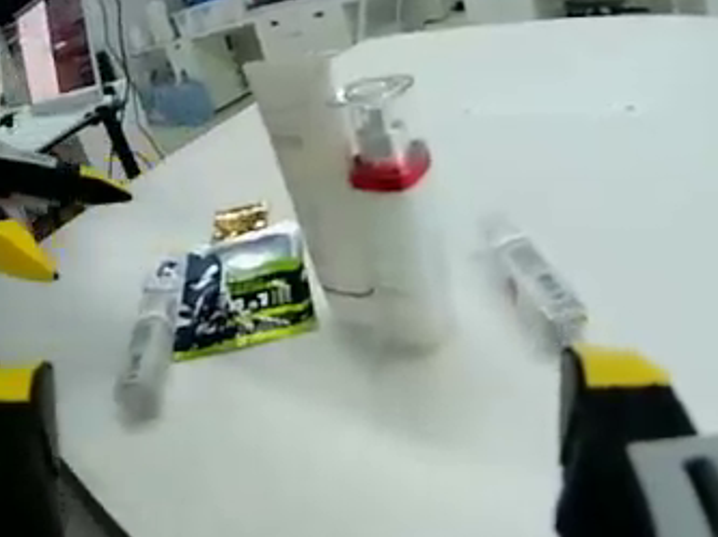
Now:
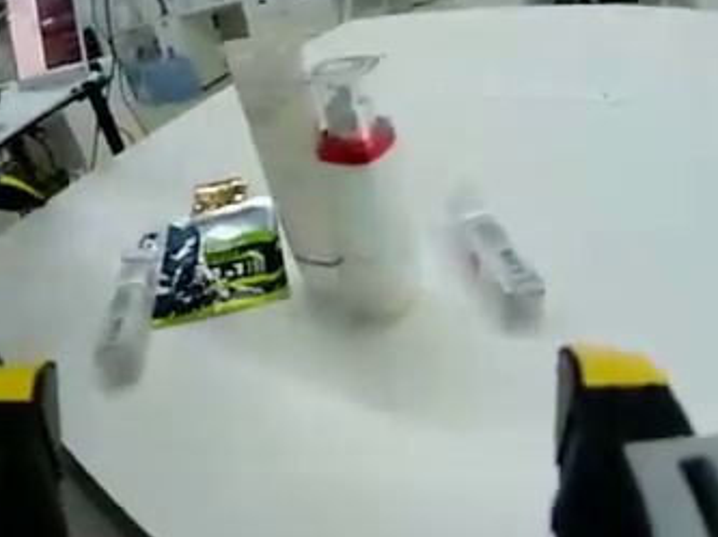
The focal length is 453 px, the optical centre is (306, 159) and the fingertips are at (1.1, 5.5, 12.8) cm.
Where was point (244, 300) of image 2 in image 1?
[269, 333]
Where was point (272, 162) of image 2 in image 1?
[301, 190]
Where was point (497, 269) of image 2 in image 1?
[537, 296]
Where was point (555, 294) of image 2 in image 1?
[594, 318]
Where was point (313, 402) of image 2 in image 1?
[345, 440]
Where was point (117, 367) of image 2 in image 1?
[139, 404]
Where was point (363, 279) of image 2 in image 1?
[395, 309]
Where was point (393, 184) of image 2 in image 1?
[427, 210]
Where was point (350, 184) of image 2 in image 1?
[383, 211]
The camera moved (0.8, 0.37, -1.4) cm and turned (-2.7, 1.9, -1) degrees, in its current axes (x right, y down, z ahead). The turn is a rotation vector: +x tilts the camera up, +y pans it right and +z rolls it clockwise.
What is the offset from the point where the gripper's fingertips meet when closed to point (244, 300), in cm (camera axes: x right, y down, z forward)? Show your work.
Same point in image 1: (269, 333)
Lens distortion: small
Corrected for the turn = (269, 333) rotated by (2.7, -1.9, 1) degrees = (252, 309)
Parallax in y = 309 - 300 = 9 px, too small to triangulate
Estimated depth ~ 33.2 cm
Right of the camera ~ -4.7 cm
Down from the camera ~ 10.8 cm
Offset = (right, down, depth) - fingertips = (-4.7, 10.8, 33.2) - (1.1, 5.5, 12.8) = (-5.8, 5.3, 20.4) cm
Between the fingers? no
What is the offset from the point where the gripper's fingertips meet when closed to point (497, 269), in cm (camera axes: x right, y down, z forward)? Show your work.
Same point in image 1: (537, 296)
Lens distortion: too large to triangulate
Estimated depth ~ 25.7 cm
Right of the camera ~ 11.9 cm
Down from the camera ~ 6.9 cm
Offset = (right, down, depth) - fingertips = (11.9, 6.9, 25.7) - (1.1, 5.5, 12.8) = (10.8, 1.4, 12.9) cm
Between the fingers? no
